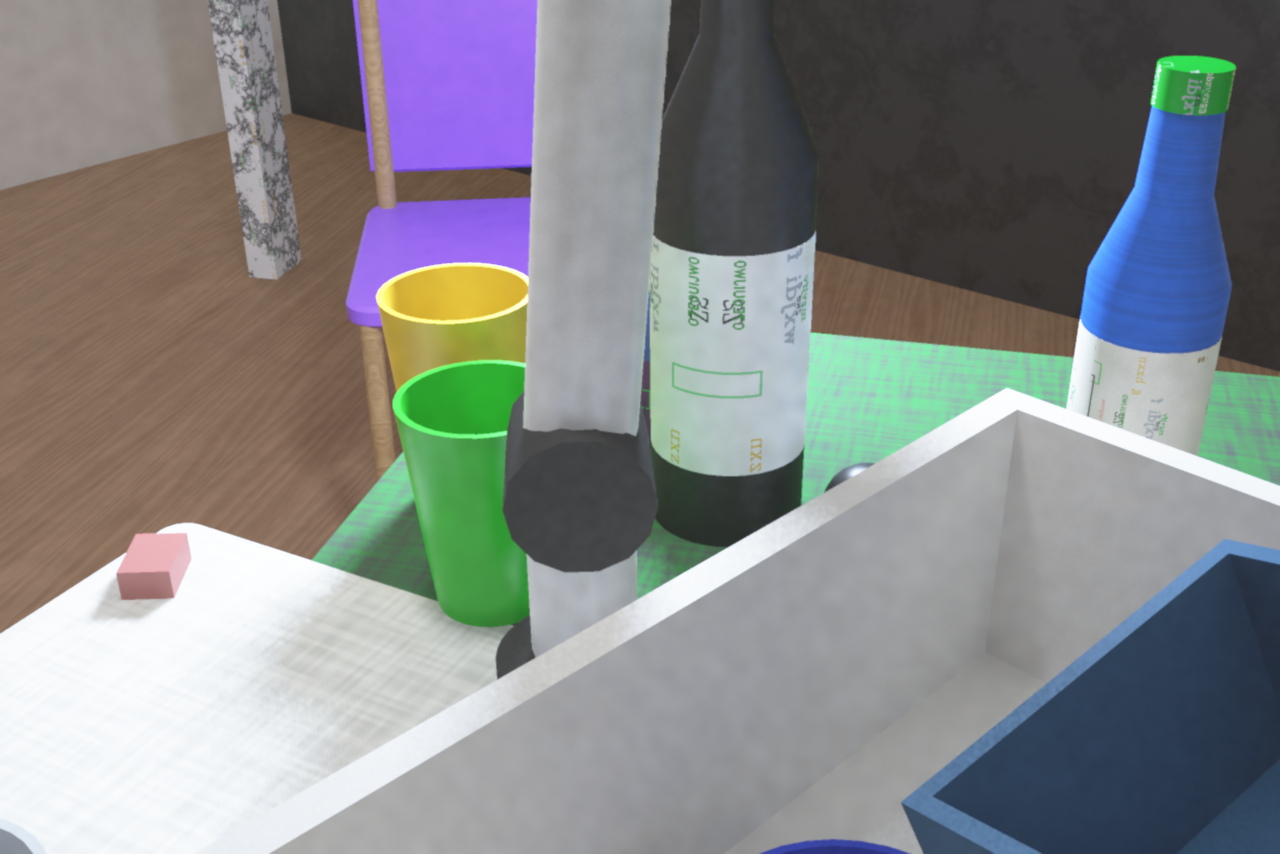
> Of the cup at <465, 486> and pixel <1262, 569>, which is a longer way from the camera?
the cup at <465, 486>
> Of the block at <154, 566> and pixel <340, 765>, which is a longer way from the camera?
the block at <154, 566>
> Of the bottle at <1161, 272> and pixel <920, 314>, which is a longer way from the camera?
pixel <920, 314>
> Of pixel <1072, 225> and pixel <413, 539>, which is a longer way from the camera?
pixel <1072, 225>
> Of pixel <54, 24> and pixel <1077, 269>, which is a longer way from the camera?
pixel <54, 24>
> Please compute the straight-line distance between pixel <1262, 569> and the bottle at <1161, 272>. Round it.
~22 cm
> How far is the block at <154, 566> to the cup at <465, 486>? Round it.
~17 cm
